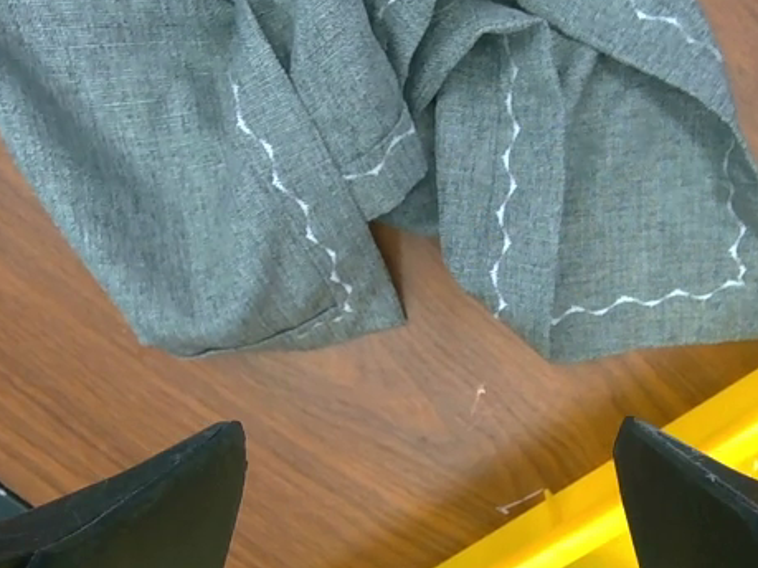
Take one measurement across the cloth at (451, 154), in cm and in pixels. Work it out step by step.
True size ≈ 27.0 cm
Endpoints: (12, 154), (748, 154)
Size in pixels = 748 - 12 = 736 px
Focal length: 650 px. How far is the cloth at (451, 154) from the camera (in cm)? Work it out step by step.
Distance = focal length × true size / size in pixels = 650 × 27.0 / 736 = 23.8 cm
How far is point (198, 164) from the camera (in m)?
0.250
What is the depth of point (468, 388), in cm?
30.5
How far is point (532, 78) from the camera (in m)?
0.246
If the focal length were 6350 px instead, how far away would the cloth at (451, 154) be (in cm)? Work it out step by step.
Distance = focal length × true size / size in pixels = 6350 × 27.0 / 736 = 232.9 cm
